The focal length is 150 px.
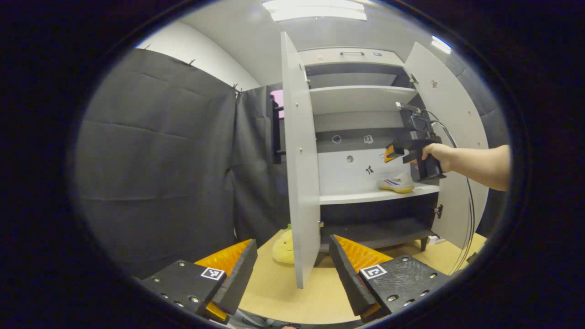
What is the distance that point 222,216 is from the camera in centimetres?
95.7

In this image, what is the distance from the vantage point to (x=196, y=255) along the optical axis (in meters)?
0.70

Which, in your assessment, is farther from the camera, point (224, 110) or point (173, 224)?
point (224, 110)

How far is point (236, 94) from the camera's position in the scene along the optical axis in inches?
46.85

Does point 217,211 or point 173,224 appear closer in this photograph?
point 173,224

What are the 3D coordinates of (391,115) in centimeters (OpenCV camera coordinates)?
(52.3, -30.1, 58.4)

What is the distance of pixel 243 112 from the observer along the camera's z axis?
1.10 metres

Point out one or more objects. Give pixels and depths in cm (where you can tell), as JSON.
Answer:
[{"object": "wooden counter", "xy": [284, 288]}, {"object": "shoe", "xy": [396, 183], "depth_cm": 39.9}, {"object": "cable", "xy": [470, 195]}, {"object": "yellow plush toy", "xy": [284, 248]}]

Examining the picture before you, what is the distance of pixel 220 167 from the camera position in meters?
1.03

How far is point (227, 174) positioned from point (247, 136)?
36.1cm

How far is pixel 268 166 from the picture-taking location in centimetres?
96.5

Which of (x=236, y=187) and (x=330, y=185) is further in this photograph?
(x=236, y=187)

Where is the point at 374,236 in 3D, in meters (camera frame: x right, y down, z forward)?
(0.306, 0.294, 0.415)

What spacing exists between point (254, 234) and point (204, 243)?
407mm

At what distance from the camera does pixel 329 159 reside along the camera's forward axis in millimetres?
689

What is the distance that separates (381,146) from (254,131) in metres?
0.86

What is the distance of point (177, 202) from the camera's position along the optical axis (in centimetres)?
69.9

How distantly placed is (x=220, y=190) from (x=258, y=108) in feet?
2.61
